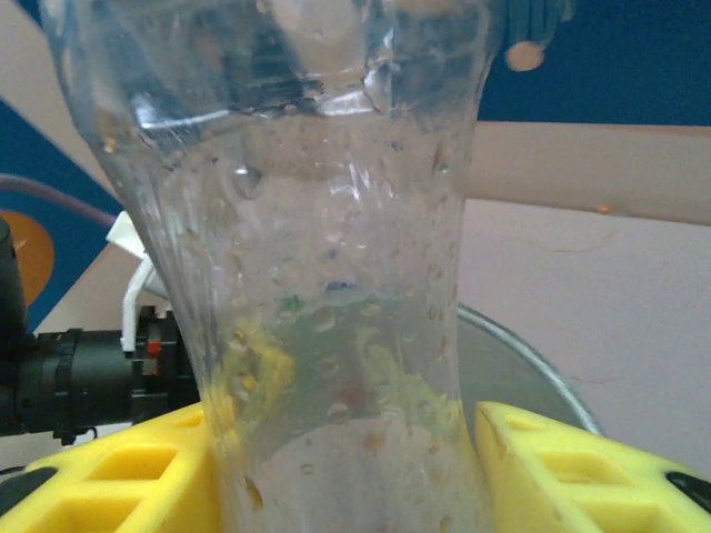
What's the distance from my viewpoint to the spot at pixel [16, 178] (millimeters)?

612 millimeters

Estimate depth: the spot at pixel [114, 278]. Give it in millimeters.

756 millimeters

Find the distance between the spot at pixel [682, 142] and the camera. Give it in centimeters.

46.2 centimeters

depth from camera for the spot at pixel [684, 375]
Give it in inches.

16.9 inches

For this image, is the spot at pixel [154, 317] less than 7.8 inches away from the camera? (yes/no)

no

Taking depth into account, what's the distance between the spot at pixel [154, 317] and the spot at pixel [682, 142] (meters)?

0.539 meters

